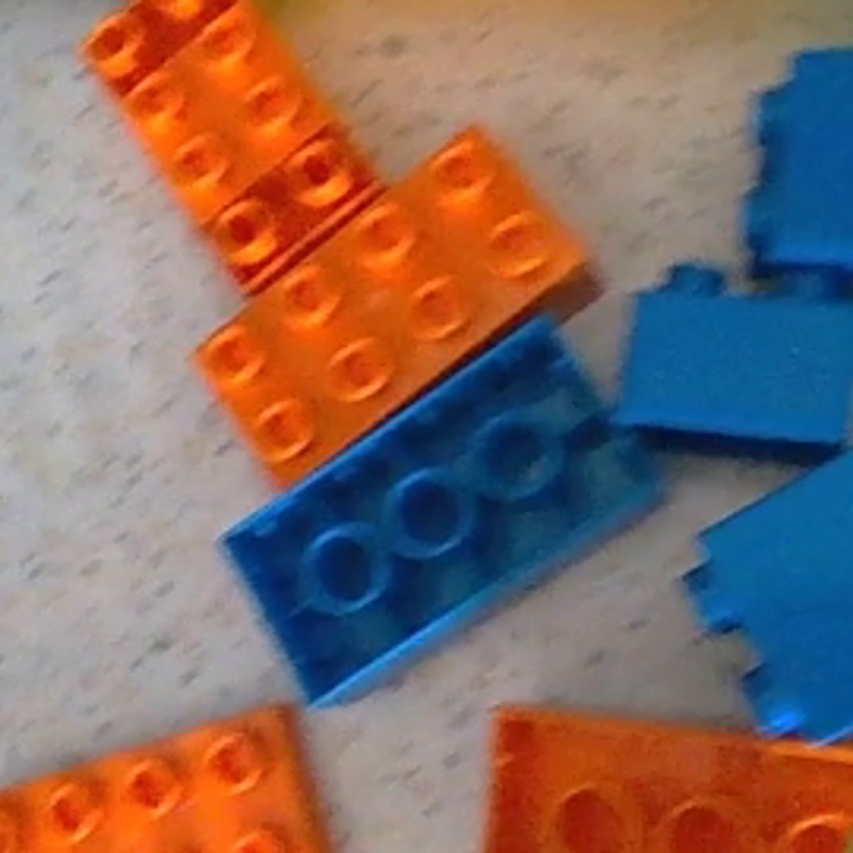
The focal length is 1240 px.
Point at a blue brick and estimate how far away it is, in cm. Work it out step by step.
Location: (447, 513)
Endpoints: (376, 433), (494, 601)
Apparent size = sqrt((494 - 376)**2 + (601 - 433)**2) = 205 px
Actual size ~ 3.3 cm
Depth = focal length * actual size / apparent size = 1240 * 3.3 / 205 = 20.0 cm
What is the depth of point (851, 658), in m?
0.161
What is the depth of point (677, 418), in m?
0.173
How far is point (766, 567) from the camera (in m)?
0.166
